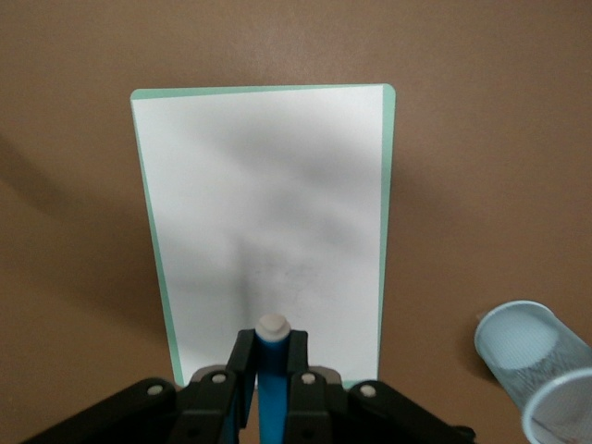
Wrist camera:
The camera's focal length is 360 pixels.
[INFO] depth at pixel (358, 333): 366 millimeters
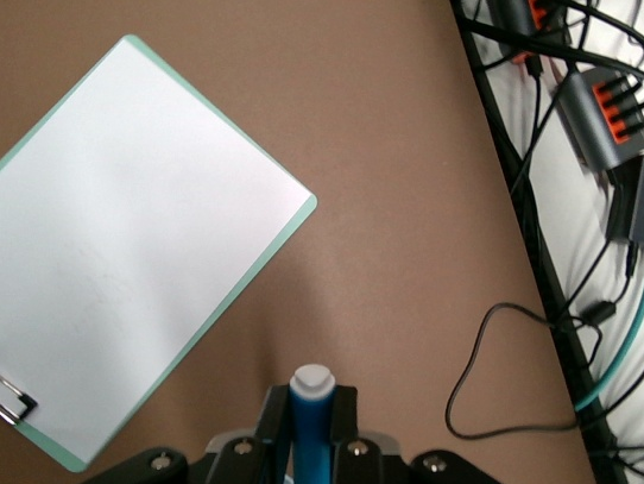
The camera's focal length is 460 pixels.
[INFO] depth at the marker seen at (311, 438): 148 millimeters
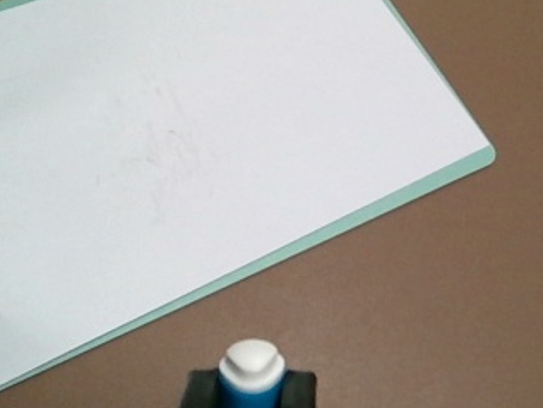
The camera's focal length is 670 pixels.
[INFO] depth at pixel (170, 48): 401 millimeters
